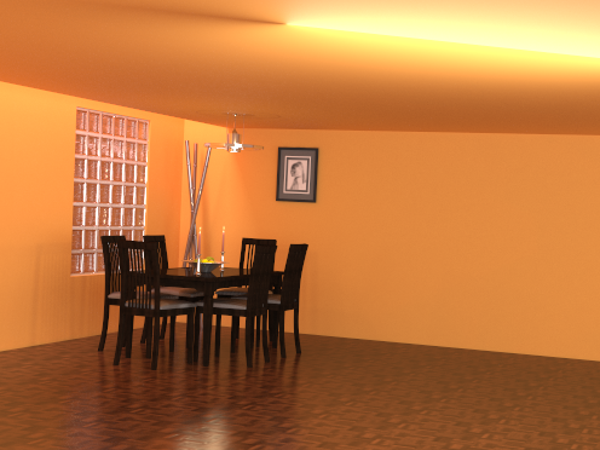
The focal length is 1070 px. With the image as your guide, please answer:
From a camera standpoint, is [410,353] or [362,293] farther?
[362,293]

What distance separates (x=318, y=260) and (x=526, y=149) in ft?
6.36

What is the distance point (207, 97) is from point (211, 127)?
2.62 m

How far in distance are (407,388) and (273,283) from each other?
1.82 metres

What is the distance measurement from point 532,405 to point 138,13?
336 cm

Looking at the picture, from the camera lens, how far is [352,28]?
3954 mm

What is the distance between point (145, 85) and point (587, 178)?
3.67 metres

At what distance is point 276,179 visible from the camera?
9123 mm

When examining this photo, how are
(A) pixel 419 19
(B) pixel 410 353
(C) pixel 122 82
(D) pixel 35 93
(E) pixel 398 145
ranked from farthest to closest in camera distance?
(E) pixel 398 145 → (B) pixel 410 353 → (D) pixel 35 93 → (C) pixel 122 82 → (A) pixel 419 19

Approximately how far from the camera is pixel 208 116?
323 inches

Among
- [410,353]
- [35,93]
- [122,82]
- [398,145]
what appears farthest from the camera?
[398,145]

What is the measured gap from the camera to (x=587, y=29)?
3739mm

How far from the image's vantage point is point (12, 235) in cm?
725

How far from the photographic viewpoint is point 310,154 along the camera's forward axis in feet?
29.5

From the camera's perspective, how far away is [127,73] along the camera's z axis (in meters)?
5.68

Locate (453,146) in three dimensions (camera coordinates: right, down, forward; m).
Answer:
(1.22, -0.62, 8.56)

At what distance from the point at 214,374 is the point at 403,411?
57.1 inches

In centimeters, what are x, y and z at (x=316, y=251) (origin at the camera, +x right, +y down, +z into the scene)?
(14, 22, 899)

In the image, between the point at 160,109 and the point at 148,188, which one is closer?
the point at 160,109

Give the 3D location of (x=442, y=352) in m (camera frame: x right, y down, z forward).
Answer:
(1.09, 0.98, 8.20)

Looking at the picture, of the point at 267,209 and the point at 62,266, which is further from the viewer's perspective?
the point at 267,209

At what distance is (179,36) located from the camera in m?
4.36

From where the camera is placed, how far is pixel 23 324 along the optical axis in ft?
24.3
